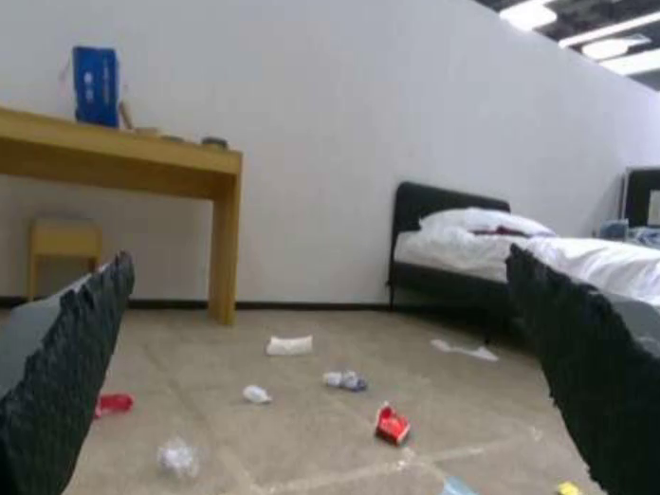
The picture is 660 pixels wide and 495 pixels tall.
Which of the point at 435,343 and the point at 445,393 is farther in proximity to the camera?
the point at 435,343

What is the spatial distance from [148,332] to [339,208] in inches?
68.06

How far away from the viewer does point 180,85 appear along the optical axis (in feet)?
9.509

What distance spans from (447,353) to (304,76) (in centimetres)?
176.3

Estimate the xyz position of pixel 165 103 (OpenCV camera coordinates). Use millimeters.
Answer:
(-1039, -682, 2853)

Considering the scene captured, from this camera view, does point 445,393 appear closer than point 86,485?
No

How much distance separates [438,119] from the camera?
4121 millimetres

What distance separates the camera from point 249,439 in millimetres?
1362

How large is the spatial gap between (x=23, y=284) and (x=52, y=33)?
3.545 feet

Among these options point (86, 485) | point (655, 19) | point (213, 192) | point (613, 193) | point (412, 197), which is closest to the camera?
point (86, 485)

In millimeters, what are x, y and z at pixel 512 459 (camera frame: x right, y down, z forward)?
(569, 500, 1483)

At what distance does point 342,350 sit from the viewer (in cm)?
251.3

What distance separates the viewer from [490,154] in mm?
4490

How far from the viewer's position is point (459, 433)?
1621mm

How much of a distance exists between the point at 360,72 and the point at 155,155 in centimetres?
180.7

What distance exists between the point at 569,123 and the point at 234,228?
3.976 metres

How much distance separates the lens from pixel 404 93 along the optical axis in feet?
12.799

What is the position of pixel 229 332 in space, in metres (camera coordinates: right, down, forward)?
(-0.571, 0.359, 2.556)

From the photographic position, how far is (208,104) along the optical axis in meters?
3.005

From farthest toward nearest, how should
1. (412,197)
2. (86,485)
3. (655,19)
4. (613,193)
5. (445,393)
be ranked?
(655,19)
(613,193)
(412,197)
(445,393)
(86,485)

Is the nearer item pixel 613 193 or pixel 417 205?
pixel 417 205

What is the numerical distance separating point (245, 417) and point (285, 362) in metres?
0.651

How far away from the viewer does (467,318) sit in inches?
157.78
